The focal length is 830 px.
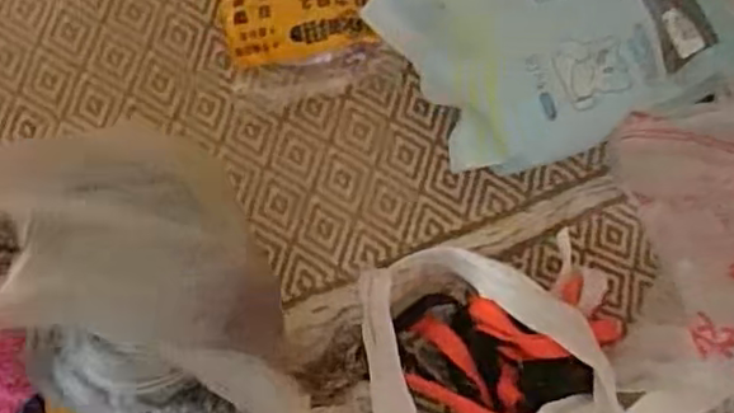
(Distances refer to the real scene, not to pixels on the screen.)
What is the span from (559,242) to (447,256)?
0.08 m

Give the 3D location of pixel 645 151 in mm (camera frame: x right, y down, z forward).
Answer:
(163, -32, 486)

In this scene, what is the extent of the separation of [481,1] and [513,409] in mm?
243

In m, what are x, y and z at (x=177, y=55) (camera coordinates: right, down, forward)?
(-0.131, -0.104, 0.564)

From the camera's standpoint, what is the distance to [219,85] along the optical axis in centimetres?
56.2

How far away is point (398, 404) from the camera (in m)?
0.51

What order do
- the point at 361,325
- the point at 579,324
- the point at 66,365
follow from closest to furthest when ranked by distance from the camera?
the point at 66,365, the point at 579,324, the point at 361,325

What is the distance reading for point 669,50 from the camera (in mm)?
519

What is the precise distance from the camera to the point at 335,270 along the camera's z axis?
1.792ft

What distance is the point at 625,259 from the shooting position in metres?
0.55

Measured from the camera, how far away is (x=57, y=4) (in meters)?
0.56

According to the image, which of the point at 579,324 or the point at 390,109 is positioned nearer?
the point at 579,324

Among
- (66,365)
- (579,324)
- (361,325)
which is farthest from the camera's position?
(361,325)

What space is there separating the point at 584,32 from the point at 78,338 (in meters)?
0.34

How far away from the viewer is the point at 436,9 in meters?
0.51

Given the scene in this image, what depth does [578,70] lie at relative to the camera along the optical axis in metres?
0.50

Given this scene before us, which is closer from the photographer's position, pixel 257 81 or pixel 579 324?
pixel 579 324

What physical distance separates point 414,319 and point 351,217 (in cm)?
7.9

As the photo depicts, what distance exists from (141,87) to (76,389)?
24.8cm

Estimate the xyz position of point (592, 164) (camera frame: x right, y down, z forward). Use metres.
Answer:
(0.149, -0.028, 0.552)

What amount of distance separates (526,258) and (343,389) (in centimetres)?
14.4

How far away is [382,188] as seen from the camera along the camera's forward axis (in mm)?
556
